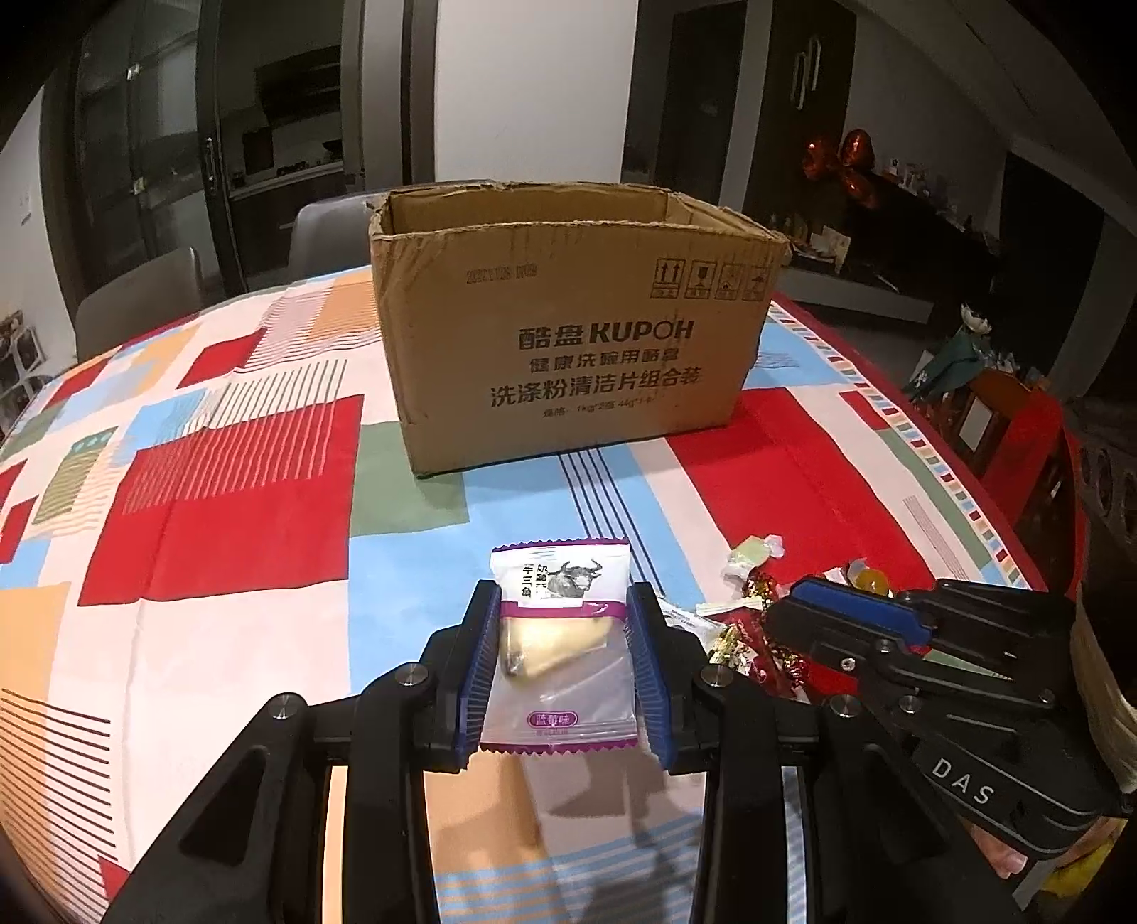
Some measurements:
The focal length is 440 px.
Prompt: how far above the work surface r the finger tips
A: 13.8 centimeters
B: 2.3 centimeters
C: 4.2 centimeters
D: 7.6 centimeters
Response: D

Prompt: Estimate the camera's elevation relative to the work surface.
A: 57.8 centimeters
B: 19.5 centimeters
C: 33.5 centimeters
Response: B

